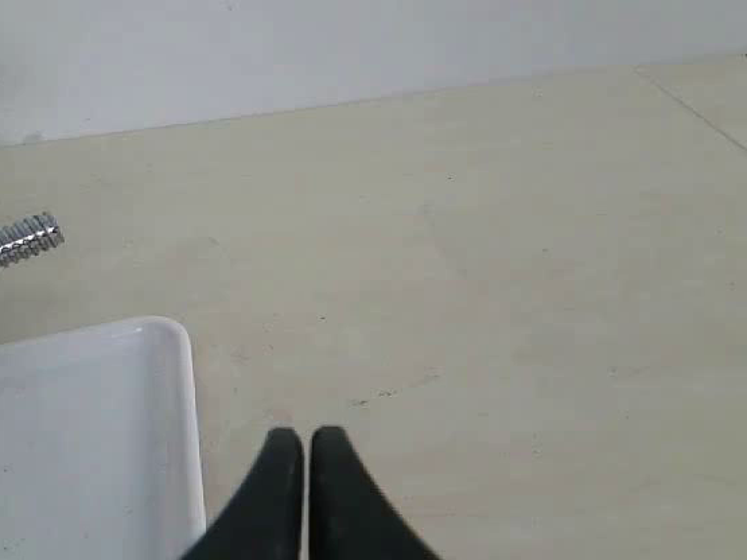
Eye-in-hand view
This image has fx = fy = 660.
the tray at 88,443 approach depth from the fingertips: 19.5 cm
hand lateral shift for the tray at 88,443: left: 11.4 cm
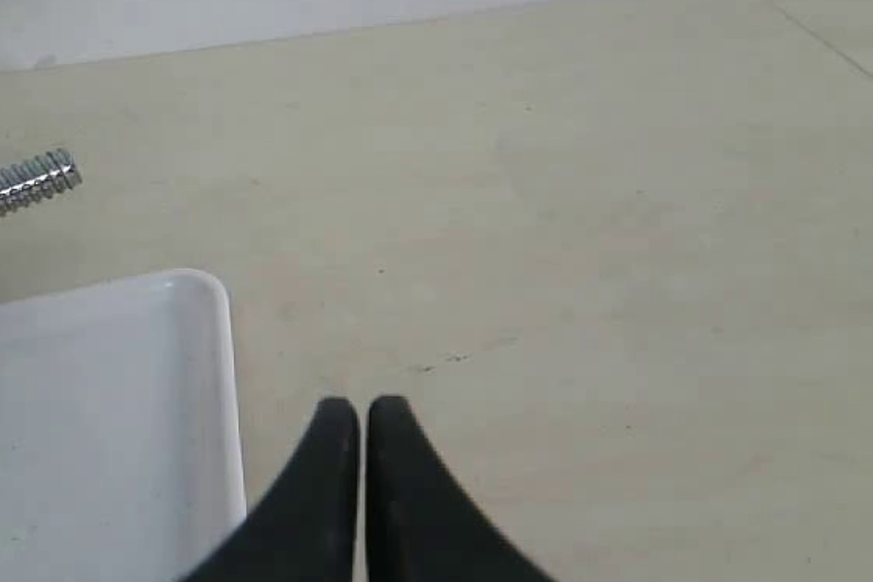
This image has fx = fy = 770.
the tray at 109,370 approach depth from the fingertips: 22.2 cm
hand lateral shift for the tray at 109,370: left: 12.1 cm
